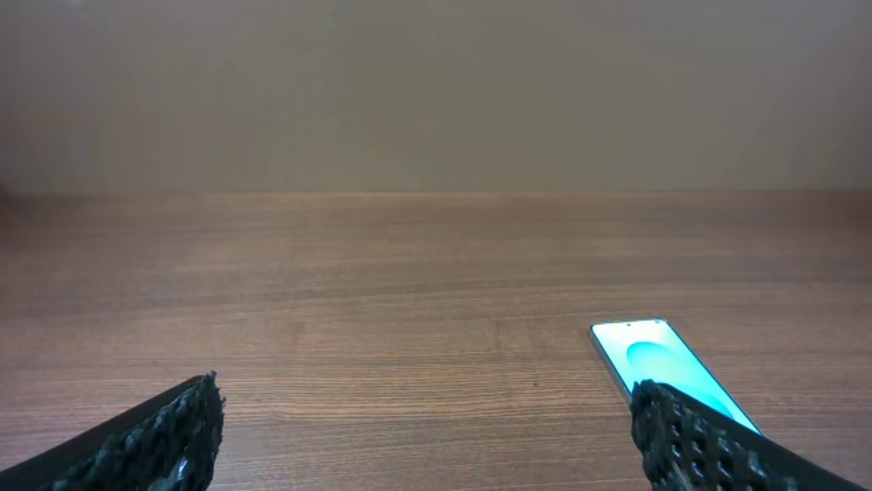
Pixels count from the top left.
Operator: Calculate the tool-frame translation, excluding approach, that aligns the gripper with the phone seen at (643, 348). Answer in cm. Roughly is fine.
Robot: right: 16 centimetres, down: 15 centimetres
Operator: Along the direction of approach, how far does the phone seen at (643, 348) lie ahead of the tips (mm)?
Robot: 207 millimetres
